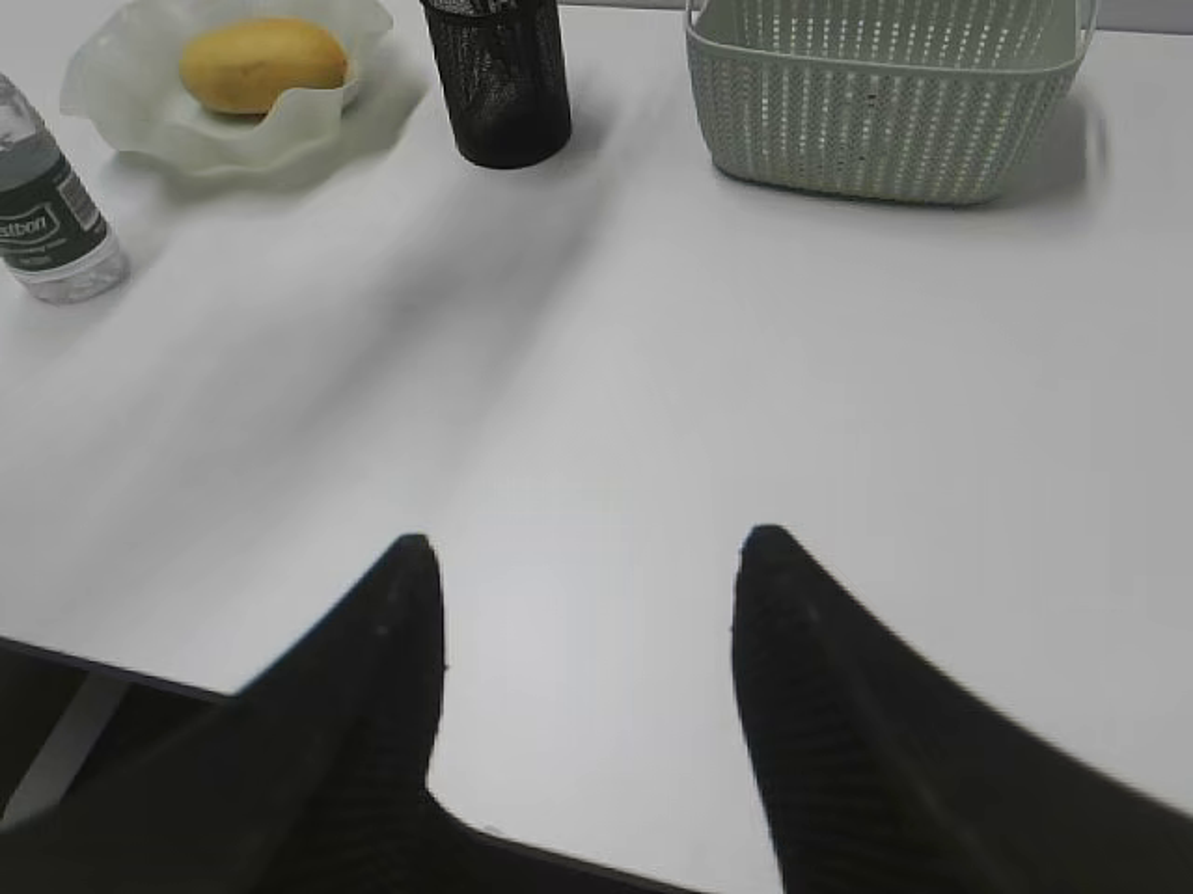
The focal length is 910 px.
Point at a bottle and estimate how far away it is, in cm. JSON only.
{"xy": [60, 246], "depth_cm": 48.7}
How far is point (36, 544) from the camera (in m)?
0.42
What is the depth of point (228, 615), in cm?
38.5
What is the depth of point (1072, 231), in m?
0.48
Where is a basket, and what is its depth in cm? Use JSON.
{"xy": [905, 101], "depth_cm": 45.3}
